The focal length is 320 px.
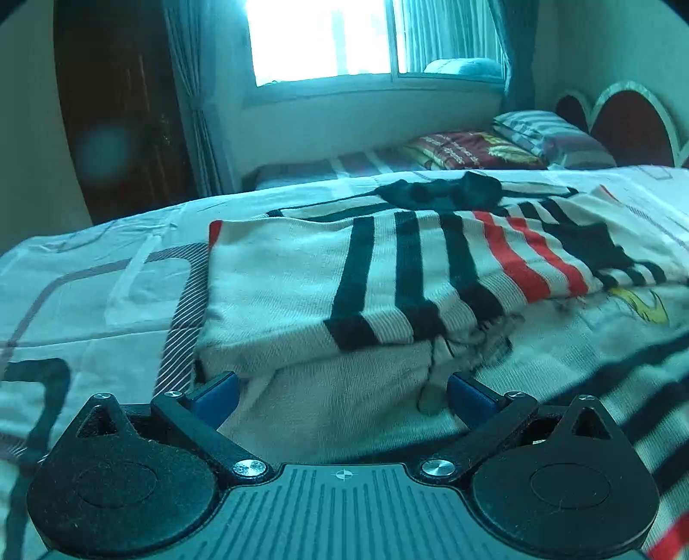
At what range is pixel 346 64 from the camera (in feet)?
4.83

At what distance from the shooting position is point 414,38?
2.23 meters

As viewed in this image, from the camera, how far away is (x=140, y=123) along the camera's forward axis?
4.291 ft

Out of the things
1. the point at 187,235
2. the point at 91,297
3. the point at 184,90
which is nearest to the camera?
the point at 91,297

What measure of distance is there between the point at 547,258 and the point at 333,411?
17.2 centimetres

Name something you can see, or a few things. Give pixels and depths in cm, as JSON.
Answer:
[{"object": "cream knit sweater", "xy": [300, 280], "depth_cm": 20.3}]

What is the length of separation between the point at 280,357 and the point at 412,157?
157.7 cm

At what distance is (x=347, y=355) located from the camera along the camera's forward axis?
6.25 inches

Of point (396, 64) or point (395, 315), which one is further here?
point (396, 64)

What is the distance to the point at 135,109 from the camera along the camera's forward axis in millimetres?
1252

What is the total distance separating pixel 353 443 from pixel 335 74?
190.4 cm

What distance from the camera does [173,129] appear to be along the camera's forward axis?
1.38m

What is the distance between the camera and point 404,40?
2222mm

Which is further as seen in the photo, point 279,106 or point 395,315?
point 279,106

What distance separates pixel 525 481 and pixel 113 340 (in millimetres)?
240

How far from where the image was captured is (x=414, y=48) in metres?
2.29

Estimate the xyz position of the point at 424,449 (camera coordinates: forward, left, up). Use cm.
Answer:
(12.5, -3.4, -6.4)

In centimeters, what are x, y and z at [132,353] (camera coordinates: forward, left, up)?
(17.6, 13.9, -3.5)
